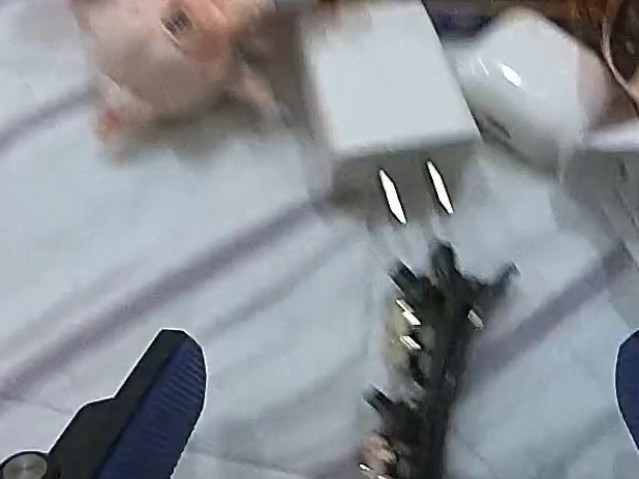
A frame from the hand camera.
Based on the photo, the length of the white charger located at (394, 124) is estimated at 6.0cm.
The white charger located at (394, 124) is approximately 4.0cm in width.
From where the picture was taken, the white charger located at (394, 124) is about 15.9cm away.
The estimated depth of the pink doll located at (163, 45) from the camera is 15.2cm.
